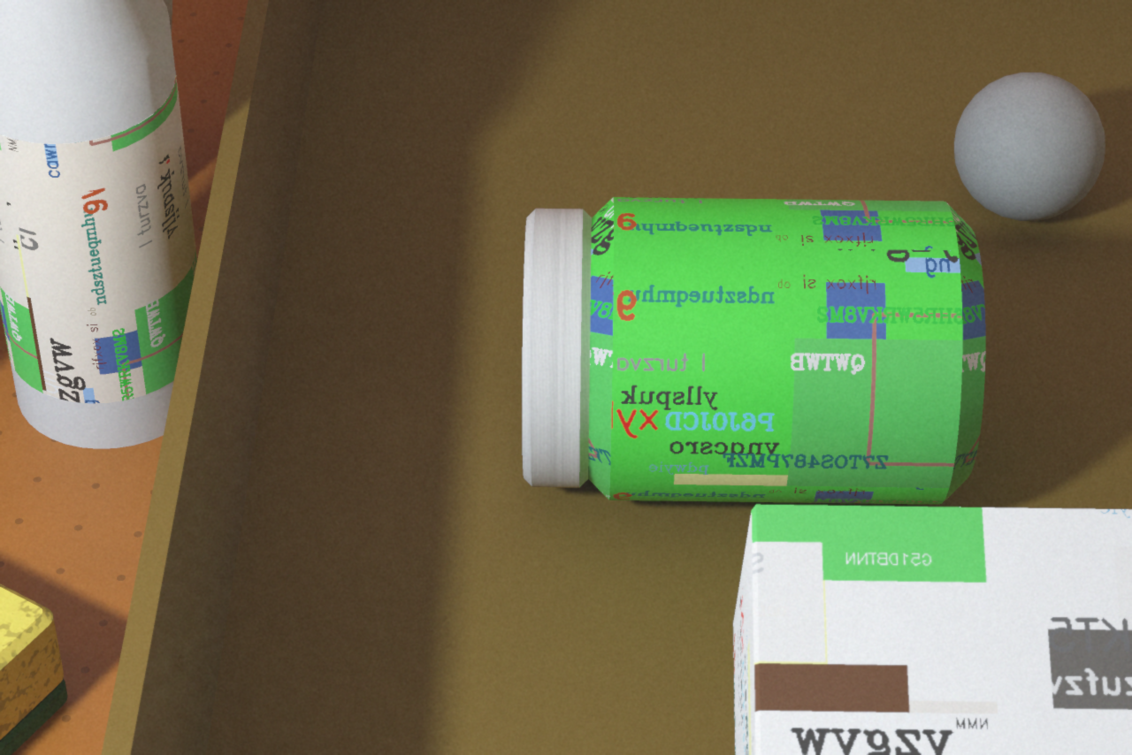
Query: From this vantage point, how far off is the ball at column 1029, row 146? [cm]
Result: Close to 67.4 centimeters.
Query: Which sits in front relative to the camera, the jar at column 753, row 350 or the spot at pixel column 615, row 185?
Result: The jar at column 753, row 350, I think.
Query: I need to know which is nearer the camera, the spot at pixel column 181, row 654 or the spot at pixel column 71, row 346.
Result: The nearer one is the spot at pixel column 181, row 654.
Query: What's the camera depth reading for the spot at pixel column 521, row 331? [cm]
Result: About 66.6 centimeters.
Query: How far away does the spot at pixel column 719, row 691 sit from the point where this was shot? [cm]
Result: Estimated at 57.3 centimeters.
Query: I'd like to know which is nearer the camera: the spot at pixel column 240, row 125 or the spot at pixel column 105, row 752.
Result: the spot at pixel column 105, row 752
